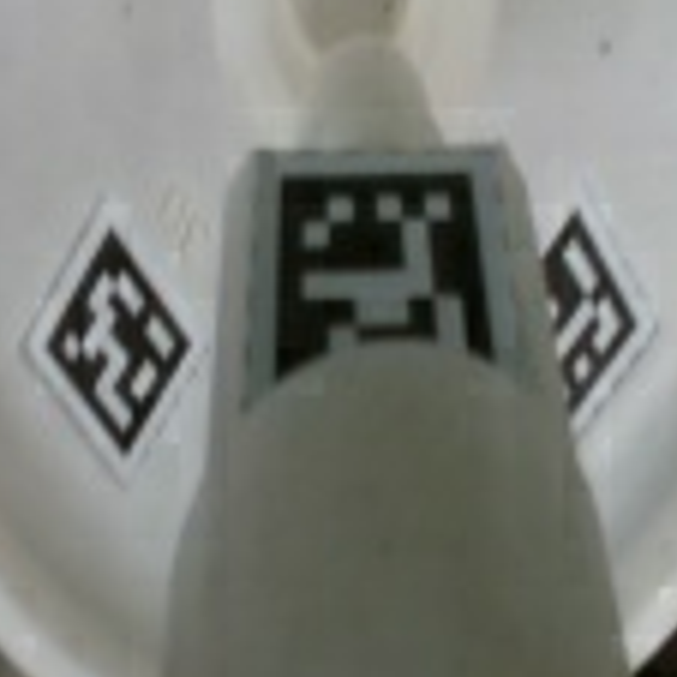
Estimate depth: the spot at pixel column 8, row 530. In centimetres, please.
Approx. 18.1cm.
What's the range from the camera to the spot at pixel column 146, row 302, in centimetres?
Approx. 17.9cm.
How far from the camera would you say the spot at pixel column 56, row 314 is, in centimetres?
Approx. 17.8cm.
Can you measure the spot at pixel column 146, row 302 to the spot at pixel column 608, row 170, in centimetres?
Approx. 8.8cm.
